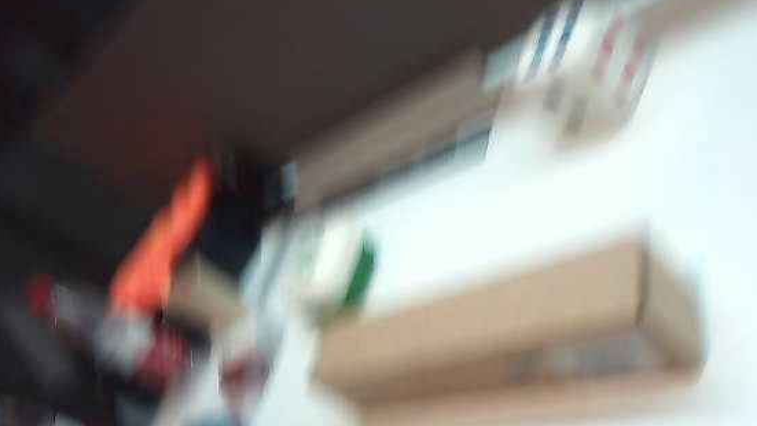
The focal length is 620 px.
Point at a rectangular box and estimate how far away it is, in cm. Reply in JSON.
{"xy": [605, 314], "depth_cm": 34.1}
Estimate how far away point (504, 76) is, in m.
0.73
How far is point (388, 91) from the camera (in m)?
0.80
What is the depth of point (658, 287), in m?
0.34
